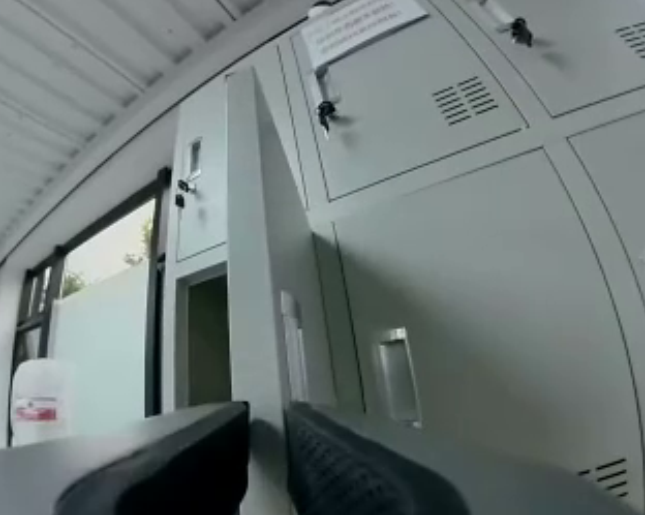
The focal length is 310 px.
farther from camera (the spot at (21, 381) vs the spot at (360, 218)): The spot at (21, 381).
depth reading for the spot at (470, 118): 35.7 centimeters.
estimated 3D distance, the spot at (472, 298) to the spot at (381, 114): 27.0 centimeters.
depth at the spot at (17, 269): 261.7 centimeters.
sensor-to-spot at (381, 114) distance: 41.5 centimeters.
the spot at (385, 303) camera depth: 33.9 centimeters.
